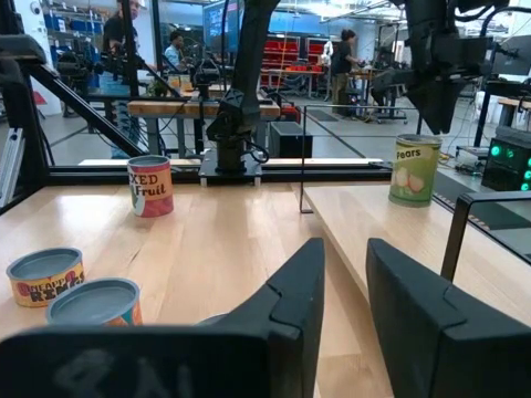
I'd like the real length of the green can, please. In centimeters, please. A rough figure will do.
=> 11 cm
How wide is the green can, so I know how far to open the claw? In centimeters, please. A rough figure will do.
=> 6 cm
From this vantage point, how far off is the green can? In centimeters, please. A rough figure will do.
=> 51 cm
